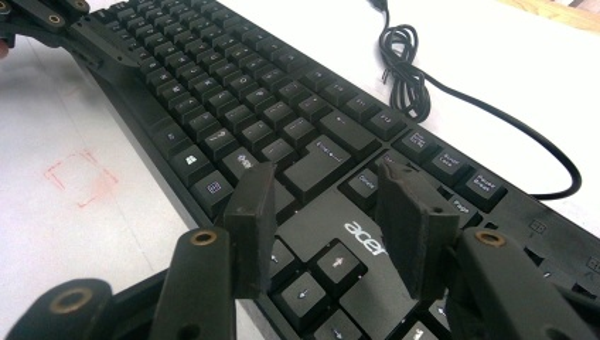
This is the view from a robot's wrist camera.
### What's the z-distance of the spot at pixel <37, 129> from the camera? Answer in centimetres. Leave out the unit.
21

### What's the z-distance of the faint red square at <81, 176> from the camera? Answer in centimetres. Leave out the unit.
18

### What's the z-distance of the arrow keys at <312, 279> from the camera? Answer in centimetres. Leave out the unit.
12

